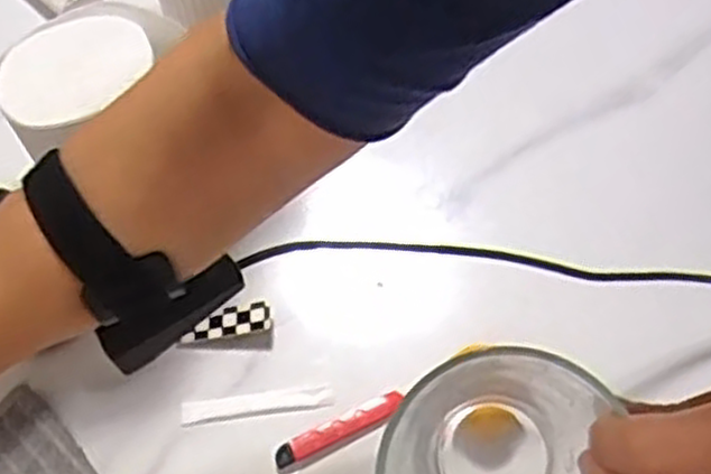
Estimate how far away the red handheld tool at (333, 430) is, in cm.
48.2
